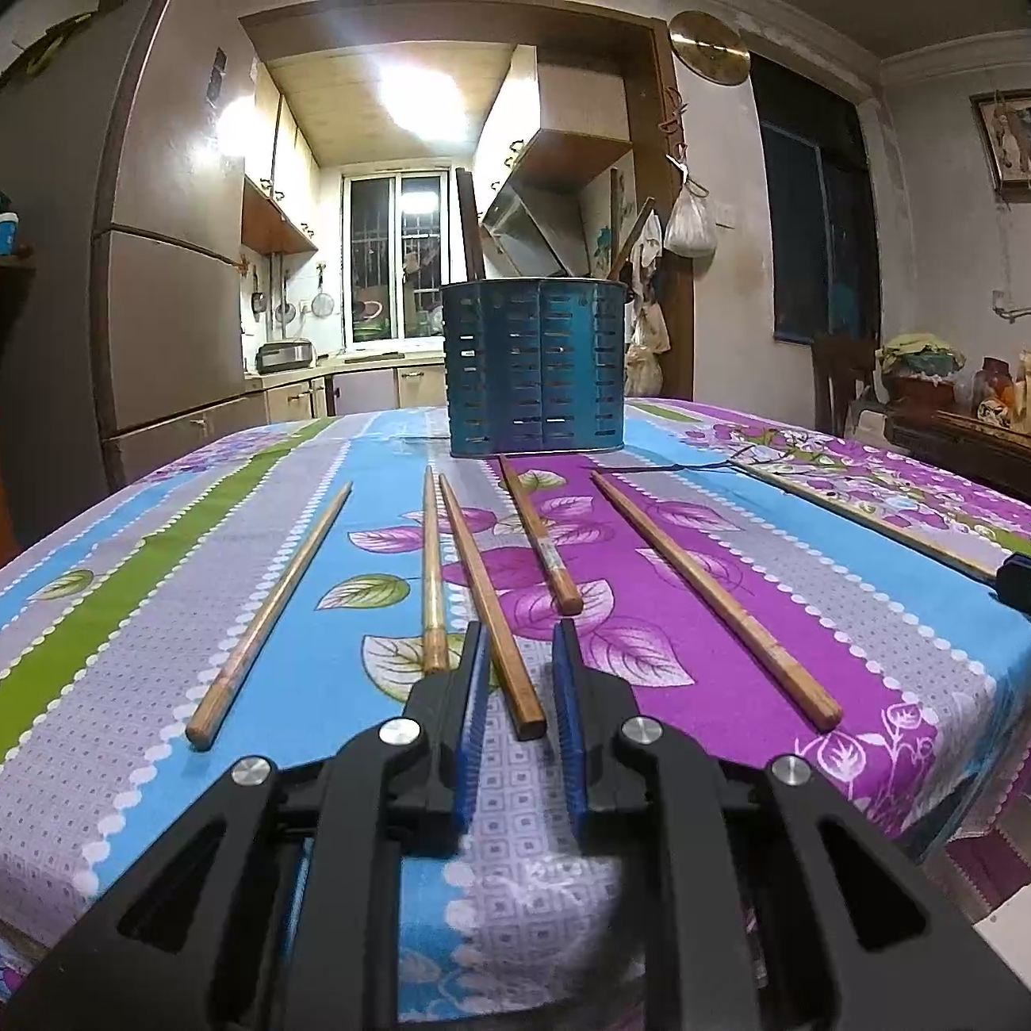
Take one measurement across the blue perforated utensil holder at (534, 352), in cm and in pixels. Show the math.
Real span ≈ 14.2 cm
Edge pixels: (446, 369), (623, 362)
Span in pixels = √((623 - 446)² + (369 - 362)²) = 177 px
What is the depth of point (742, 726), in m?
0.099
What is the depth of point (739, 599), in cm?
15.7
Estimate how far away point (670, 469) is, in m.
0.328
